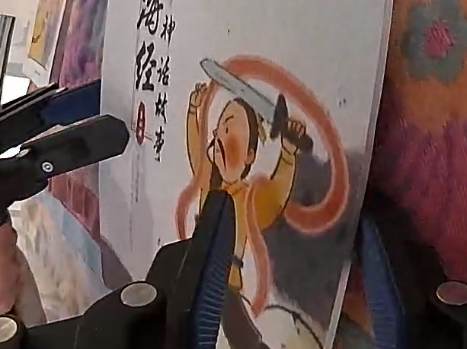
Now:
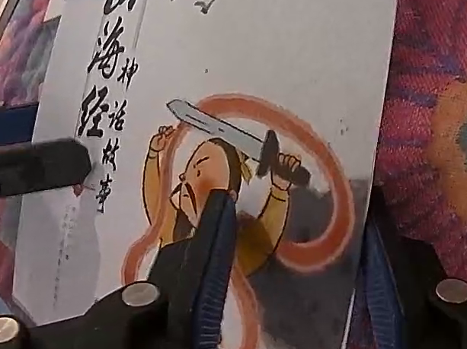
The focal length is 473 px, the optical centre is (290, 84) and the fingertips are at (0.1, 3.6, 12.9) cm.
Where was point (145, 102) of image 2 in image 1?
[183, 59]
